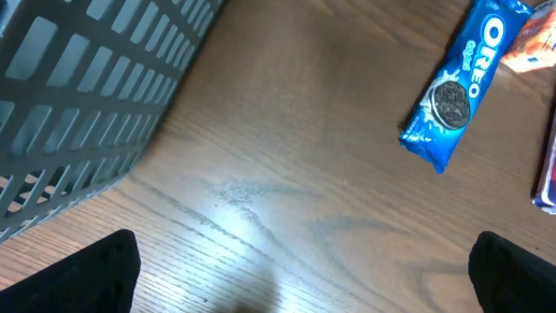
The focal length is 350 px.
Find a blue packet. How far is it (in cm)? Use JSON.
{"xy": [499, 14], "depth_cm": 35.1}
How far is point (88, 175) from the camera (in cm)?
25.8
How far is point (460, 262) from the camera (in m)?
0.365
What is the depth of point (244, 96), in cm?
37.0
